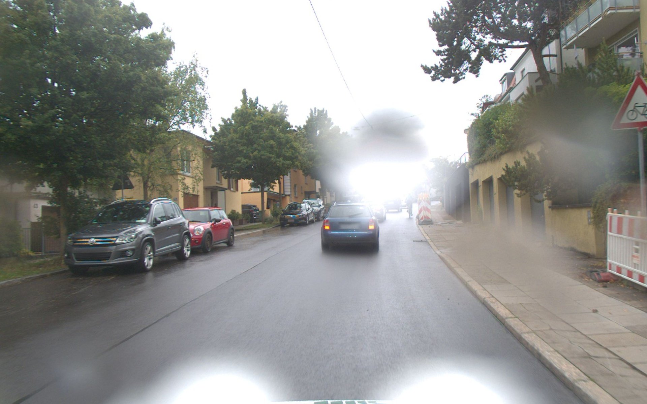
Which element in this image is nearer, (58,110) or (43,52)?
(43,52)

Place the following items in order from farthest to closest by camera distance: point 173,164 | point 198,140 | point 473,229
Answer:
1. point 198,140
2. point 173,164
3. point 473,229

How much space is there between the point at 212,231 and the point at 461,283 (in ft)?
33.5

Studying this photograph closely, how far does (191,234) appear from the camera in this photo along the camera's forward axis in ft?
51.7

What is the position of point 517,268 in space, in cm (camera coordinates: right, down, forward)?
(353, 126, 1021)

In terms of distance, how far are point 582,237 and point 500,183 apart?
376 inches

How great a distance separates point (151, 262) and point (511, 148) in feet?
42.1

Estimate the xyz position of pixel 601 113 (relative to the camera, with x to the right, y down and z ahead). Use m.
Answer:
(4.26, -1.27, 8.51)

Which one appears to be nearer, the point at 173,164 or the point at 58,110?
the point at 58,110

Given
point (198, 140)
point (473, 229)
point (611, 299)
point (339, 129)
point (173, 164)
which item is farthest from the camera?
point (339, 129)

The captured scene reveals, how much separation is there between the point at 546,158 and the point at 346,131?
53943 mm

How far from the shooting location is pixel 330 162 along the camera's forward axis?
55.4 m

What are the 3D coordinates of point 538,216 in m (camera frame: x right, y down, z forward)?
(6.71, 0.55, 17.40)

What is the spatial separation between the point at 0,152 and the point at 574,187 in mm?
14448

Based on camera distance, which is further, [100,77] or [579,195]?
[579,195]

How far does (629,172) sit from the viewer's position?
28.9ft

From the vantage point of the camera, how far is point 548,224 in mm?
14980

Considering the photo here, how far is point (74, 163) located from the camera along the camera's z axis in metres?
13.9

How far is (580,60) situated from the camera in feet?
38.7

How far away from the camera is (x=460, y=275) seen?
414 inches

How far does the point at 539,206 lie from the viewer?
17.2 metres

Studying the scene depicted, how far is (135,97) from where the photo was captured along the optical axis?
14.3 metres

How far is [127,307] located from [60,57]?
7315mm
